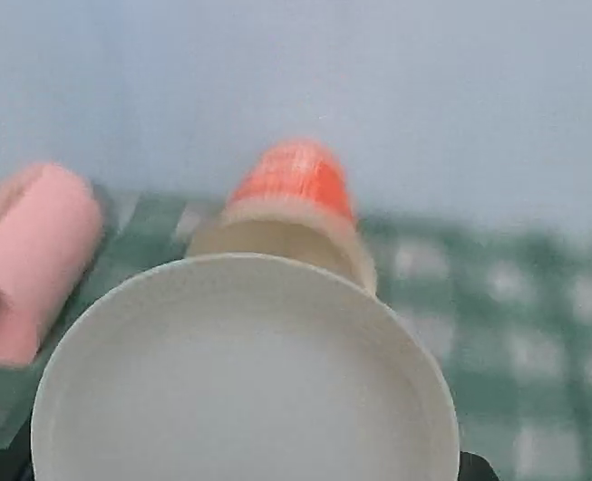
**Question:** Would you say the orange cup near <291, 208> or the green-and-white paper cup near <245, 453> is farther from the camera?
**Answer:** The orange cup

**Question:** Would you say the mug near <17, 262> or the spot at pixel <2, 86> is farther from the camera?
**Answer:** The spot at pixel <2, 86>

**Question:** Would you say the spot at pixel <246, 437> or the spot at pixel <305, 168> is farther from the camera?
**Answer:** The spot at pixel <305, 168>

